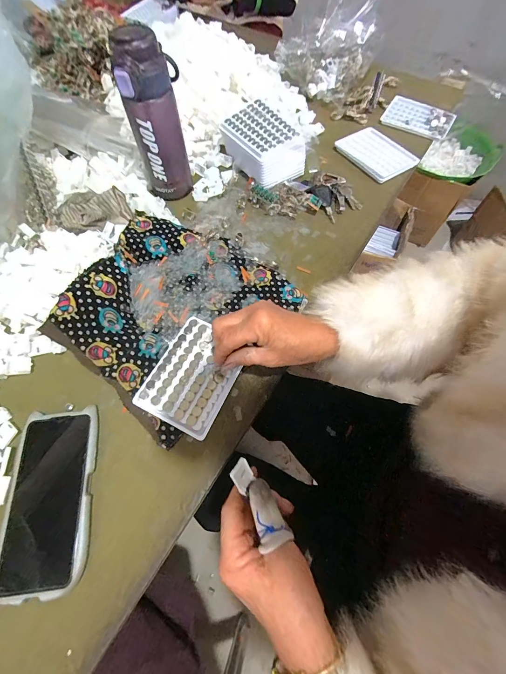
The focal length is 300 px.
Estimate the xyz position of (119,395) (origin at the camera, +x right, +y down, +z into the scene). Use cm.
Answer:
(-16.5, 7.2, 36.3)

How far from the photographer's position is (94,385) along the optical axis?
0.370m

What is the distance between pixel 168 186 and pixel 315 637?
575mm

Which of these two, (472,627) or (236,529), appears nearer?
(472,627)

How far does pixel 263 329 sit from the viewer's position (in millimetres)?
286

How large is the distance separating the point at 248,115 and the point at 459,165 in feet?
3.522

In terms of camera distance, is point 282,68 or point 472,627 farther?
point 282,68

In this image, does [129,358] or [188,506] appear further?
[129,358]

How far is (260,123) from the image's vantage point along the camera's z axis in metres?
0.495

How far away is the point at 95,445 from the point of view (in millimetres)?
335

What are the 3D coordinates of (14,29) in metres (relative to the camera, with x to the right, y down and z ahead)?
(-0.556, -0.717, 0.688)

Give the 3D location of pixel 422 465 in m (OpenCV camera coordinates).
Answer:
(0.161, 0.122, 0.280)

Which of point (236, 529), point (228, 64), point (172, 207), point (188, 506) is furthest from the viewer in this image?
point (228, 64)

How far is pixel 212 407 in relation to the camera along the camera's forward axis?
0.347m

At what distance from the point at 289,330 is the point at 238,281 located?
6.58 inches

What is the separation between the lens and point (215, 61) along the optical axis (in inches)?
22.50

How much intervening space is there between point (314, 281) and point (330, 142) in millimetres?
381

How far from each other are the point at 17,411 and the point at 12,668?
236 mm

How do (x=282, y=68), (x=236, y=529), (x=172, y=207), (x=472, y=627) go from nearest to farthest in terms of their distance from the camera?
(x=472, y=627)
(x=236, y=529)
(x=172, y=207)
(x=282, y=68)

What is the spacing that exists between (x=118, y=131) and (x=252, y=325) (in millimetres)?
516

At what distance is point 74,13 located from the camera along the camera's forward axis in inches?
22.89

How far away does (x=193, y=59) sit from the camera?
0.544 metres

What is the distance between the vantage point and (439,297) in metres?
0.300
